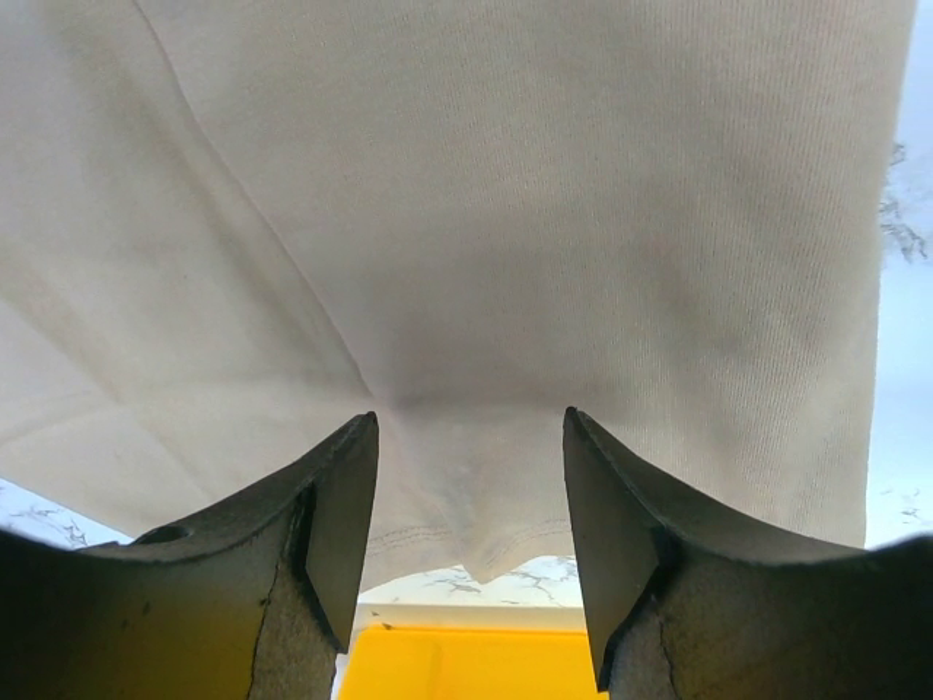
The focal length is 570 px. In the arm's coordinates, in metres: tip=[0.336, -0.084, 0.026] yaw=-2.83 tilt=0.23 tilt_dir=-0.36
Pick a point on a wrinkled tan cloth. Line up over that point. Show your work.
Wrinkled tan cloth: at (464, 219)
Where the gripper would land: (477, 388)
Offset right in the image ≈ -0.002 m
Offset up in the image ≈ 0.052 m
Image right, in the arm's axes = (cos(yaw), sin(yaw)) = (cos(-2.83), sin(-2.83)) = (-0.952, -0.307)
Image up, in the arm's axes = (-sin(yaw), cos(yaw)) = (0.307, -0.952)
Move = offset right × image right + offset up × image up = -0.002 × (-0.952, -0.307) + 0.052 × (0.307, -0.952) = (0.018, -0.049) m
New position = tip + move = (0.336, -0.084) + (0.018, -0.049) = (0.354, -0.133) m
Length of the move = √(0.018² + (-0.049)²) = 0.052 m
Lined up to begin with (within 0.02 m)? 0.052 ≥ 0.02, so no
